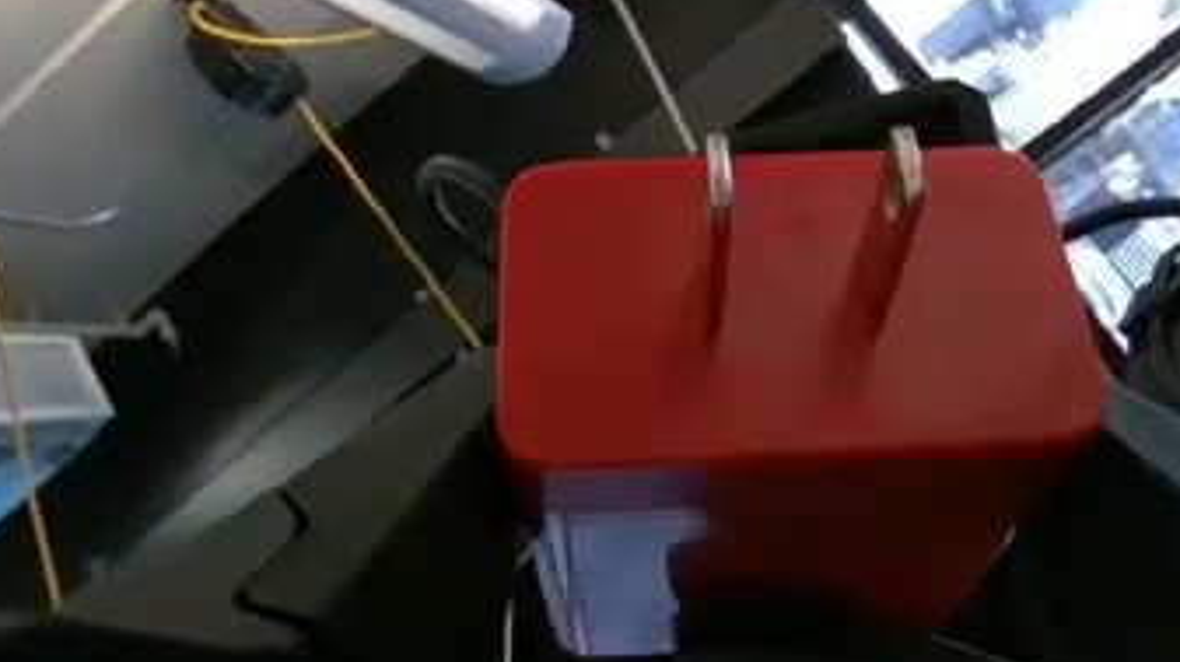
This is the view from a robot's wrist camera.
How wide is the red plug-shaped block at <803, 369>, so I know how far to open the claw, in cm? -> 4.6
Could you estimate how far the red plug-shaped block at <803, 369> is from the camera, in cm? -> 8.8
